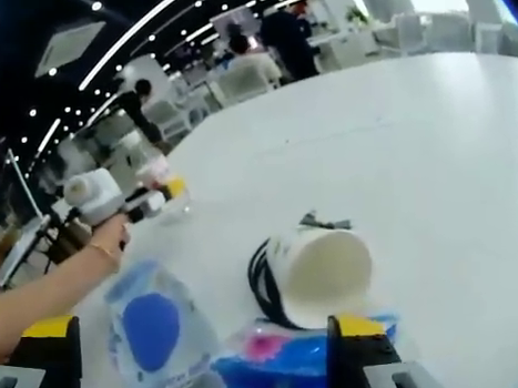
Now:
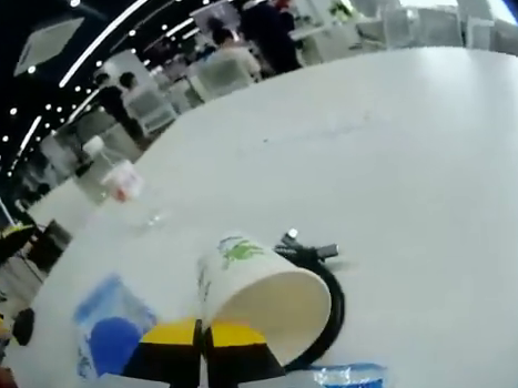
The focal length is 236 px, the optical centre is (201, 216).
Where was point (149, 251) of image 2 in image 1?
[181, 236]
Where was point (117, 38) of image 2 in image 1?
[137, 42]
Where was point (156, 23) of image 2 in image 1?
[176, 28]
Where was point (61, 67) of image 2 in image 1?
[81, 70]
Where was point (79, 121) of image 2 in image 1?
[97, 124]
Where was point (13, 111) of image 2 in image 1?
[33, 113]
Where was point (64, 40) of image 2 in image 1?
[85, 44]
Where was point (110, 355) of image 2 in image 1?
[145, 327]
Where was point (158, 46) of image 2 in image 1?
[178, 50]
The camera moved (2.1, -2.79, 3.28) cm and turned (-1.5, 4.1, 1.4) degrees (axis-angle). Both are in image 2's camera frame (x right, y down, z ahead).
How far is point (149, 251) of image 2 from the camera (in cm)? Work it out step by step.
Match in image 1: (181, 236)
Lens distortion: small
Without the rotation = (181, 236) rotated by (1.5, -4.1, -1.4) degrees = (164, 231)
Parallax in y = 231 − 251 = -20 px
Pixels from centre = 231 − 216 = 15 px
Depth = (focal length × move down − pixels from centre × move ahead) / parallax = (236 × (-2.79) − 15 × 3.28) / (-20) = (-658.44 − 49.2) / (-20) = -707.64 / (-20) = 35.4 cm
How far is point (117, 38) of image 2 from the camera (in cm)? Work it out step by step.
Match in image 1: (137, 42)
Lens distortion: too large to triangulate
Depth by eye ≈ 354.5 cm
